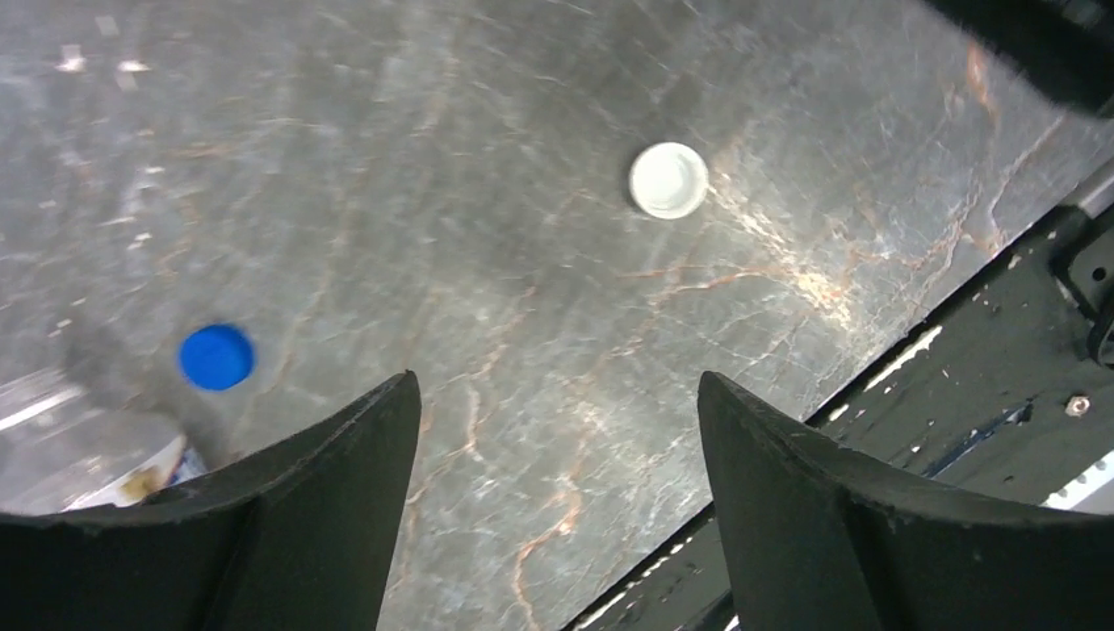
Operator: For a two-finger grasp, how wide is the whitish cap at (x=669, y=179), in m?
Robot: Something like 0.034 metres.
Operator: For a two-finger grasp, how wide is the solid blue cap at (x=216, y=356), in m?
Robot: Something like 0.033 metres.
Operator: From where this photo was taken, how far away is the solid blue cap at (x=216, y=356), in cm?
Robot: It's 25.8 centimetres away.
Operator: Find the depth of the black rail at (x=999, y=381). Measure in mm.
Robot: It's about 272 millimetres away.
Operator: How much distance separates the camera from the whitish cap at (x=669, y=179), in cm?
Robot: I'd say 24.6 centimetres.
